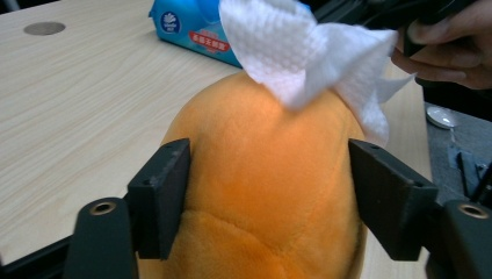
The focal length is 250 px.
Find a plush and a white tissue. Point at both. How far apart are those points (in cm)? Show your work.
Plush: at (272, 226), depth ≈ 7.6 cm
White tissue: at (301, 56), depth ≈ 10.6 cm
Gap across the image ≈ 6.3 cm
Depth gap = 10.6 − 7.6 = 3.0 cm
Distance = √(gap across the image² + depth gap²) = √(6.3² + 3.0²) = 7.0 cm
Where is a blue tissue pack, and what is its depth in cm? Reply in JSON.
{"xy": [187, 19], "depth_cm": 32.2}
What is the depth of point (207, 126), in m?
0.093
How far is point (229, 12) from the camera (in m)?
0.106
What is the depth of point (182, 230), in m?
0.082
